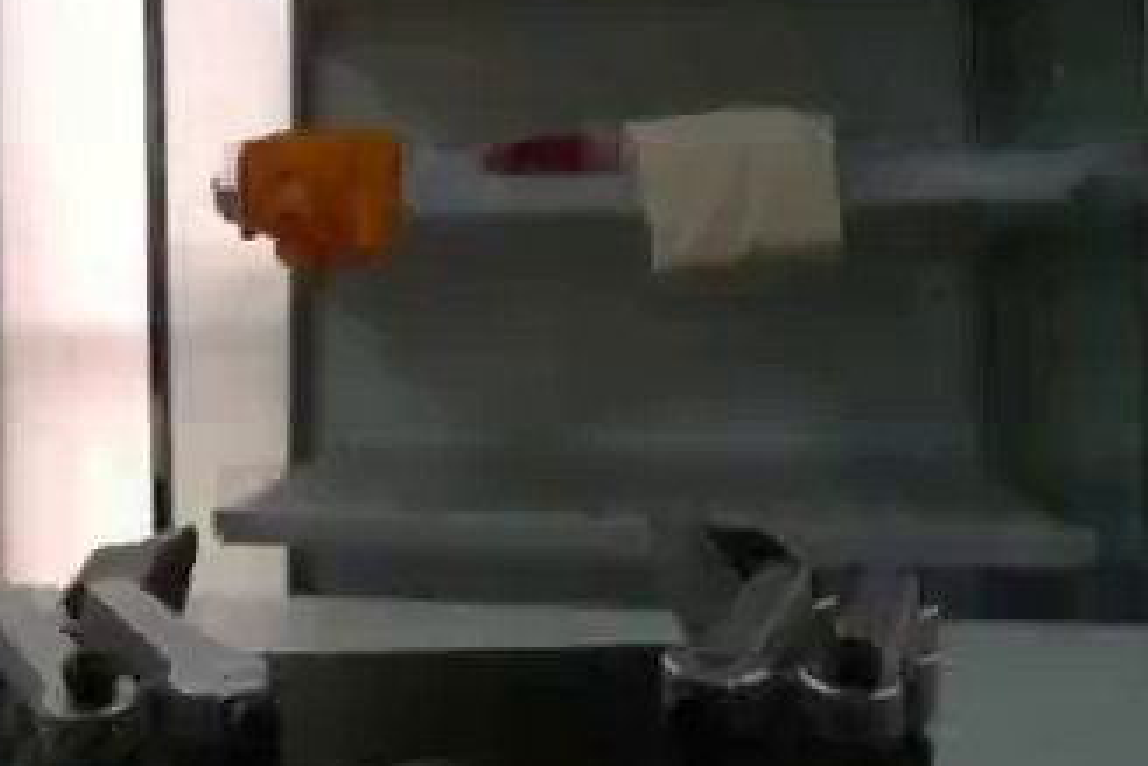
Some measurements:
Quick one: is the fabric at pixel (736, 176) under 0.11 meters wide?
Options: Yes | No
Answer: No
